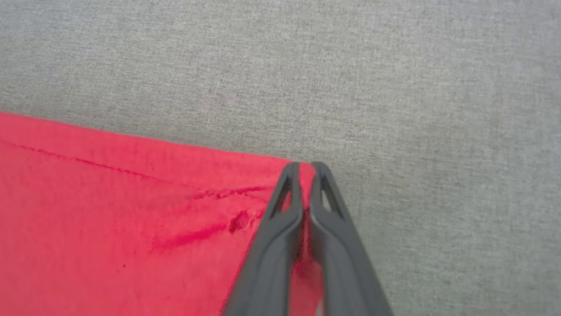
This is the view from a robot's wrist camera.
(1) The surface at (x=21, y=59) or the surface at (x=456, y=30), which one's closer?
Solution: surface at (x=456, y=30)
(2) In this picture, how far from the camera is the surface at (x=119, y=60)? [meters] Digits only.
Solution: 0.206
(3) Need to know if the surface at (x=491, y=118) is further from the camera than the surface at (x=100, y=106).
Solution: No
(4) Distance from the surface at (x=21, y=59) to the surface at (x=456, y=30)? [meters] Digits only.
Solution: 0.288
